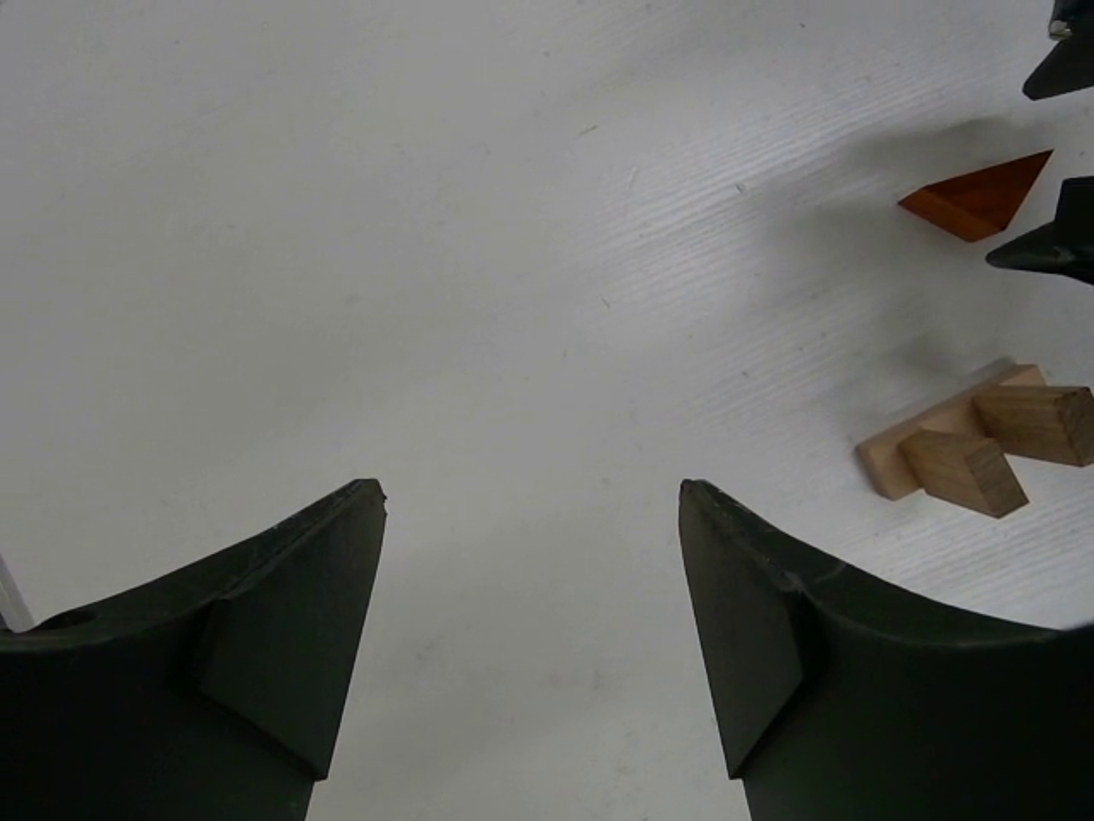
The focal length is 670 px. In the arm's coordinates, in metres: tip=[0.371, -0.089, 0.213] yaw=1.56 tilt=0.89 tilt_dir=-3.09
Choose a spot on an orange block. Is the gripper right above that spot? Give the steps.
Orange block: at (975, 206)
Where the gripper would land: (573, 450)
Error right in the picture ≈ 0.186 m
Error up in the picture ≈ 0.112 m
Picture right, in the arm's axes = (cos(yaw), sin(yaw)) = (cos(1.56), sin(1.56)) = (0.011, 1.000)
Picture up, in the arm's axes = (-sin(yaw), cos(yaw)) = (-1.000, 0.011)
Move = error right × picture right + error up × picture up = 0.186 × (0.011, 1.000) + 0.112 × (-1.000, 0.011) = (-0.110, 0.187) m
Target = tip + move = (0.371, -0.089) + (-0.110, 0.187) = (0.261, 0.098) m
Distance to move = √((-0.110)² + 0.187²) = 0.217 m
Lined up (within 0.02 m)? 0.217 ≥ 0.02, so no
